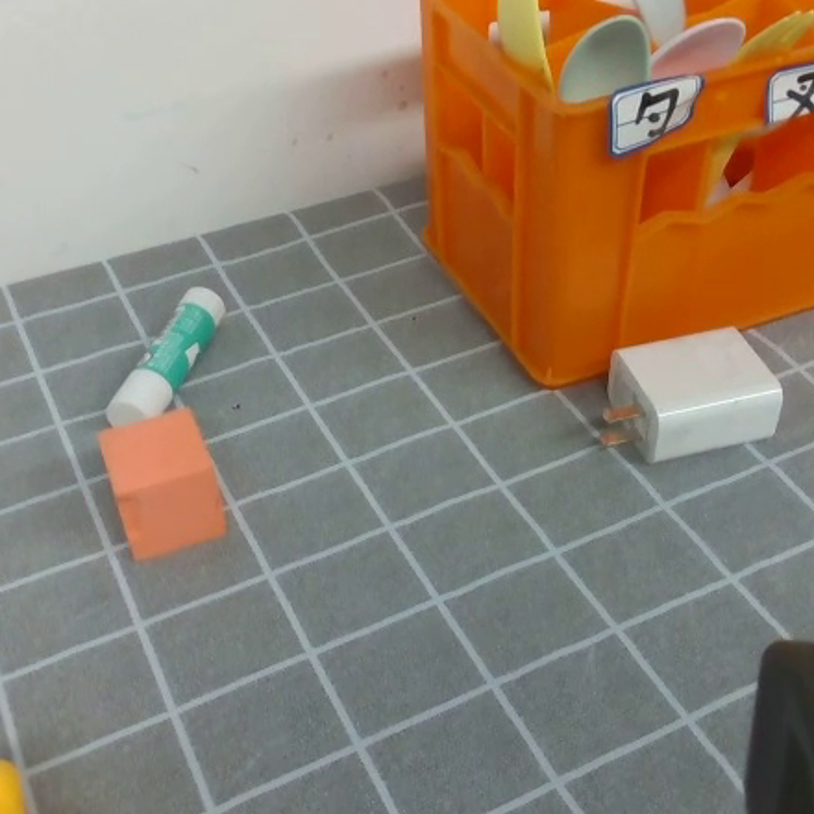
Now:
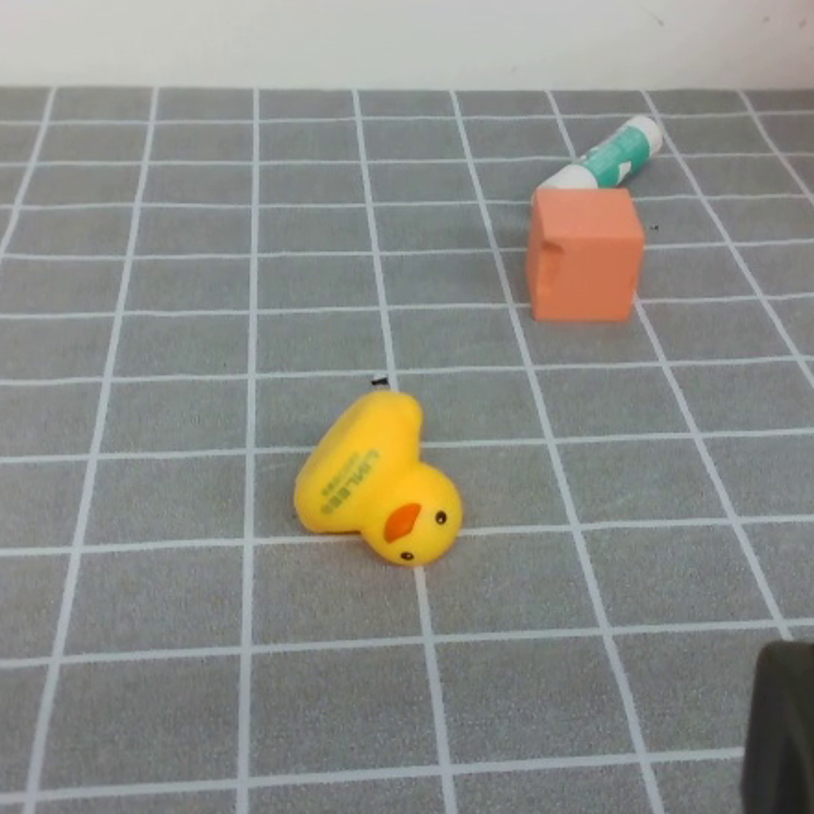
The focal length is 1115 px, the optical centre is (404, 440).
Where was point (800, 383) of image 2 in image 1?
[394, 557]
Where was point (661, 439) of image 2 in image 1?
[279, 670]
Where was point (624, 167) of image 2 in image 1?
[191, 351]
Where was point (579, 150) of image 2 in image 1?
[149, 330]
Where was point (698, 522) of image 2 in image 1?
[326, 761]
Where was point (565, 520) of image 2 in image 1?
[201, 808]
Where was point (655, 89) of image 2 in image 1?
[211, 231]
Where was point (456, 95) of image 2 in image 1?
[9, 291]
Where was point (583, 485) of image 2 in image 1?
[212, 756]
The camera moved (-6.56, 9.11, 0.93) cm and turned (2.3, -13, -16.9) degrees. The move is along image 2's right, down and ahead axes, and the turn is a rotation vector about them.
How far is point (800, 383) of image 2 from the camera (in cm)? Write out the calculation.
Match in image 1: (394, 557)
Lens distortion: small
Corrected for the turn = (394, 557) rotated by (-2.3, 13, 16.9) degrees = (606, 634)
Shift in y = 634 - 383 = 251 px
Pixels from centre = 634 - 440 = 194 px
Depth = (focal length × move down - pixels from centre × move ahead) / shift = (1115 × 9.11 - 194 × 0.93) / 251 = (10157.65 - 180.42) / 251 = 9977.23 / 251 = 39.7 cm
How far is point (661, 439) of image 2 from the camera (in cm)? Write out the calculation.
Match in image 1: (279, 670)
Lens distortion: small
Corrected for the turn = (279, 670) rotated by (-2.3, 13, 16.9) degrees = (461, 706)
Shift in y = 706 - 439 = 267 px
Pixels from centre = 706 - 440 = 266 px
Depth = (focal length × move down - pixels from centre × move ahead) / shift = (1115 × 9.11 - 266 × 0.93) / 267 = (10157.65 - 247.38) / 267 = 9910.27 / 267 = 37.1 cm
